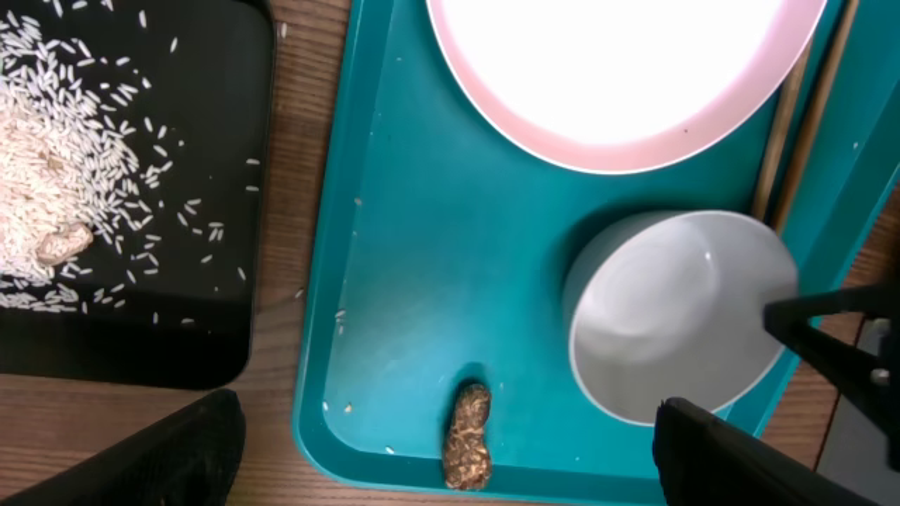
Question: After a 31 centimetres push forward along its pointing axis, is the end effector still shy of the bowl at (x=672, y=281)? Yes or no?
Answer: no

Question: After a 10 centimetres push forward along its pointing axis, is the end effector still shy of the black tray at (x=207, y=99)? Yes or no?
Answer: yes

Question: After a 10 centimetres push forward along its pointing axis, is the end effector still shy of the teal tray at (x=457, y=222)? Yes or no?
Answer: yes

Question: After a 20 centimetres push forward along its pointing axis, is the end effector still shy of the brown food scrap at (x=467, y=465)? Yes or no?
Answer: no

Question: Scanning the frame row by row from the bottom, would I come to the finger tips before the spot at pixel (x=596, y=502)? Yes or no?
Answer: No.

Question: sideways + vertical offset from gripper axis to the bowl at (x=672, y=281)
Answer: The alignment correction needed for the bowl at (x=672, y=281) in the end effector's frame is 13.0 centimetres right and 5.9 centimetres down.

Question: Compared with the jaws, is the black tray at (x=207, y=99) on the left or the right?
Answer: The black tray at (x=207, y=99) lies to the gripper's left.

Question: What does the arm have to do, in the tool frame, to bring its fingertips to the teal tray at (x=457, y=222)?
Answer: In the gripper's frame, the offset from the fingertips to the teal tray at (x=457, y=222) is 0.4 centimetres right, 2.0 centimetres down and 15.6 centimetres forward.

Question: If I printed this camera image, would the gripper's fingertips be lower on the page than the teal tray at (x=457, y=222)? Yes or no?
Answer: Yes.

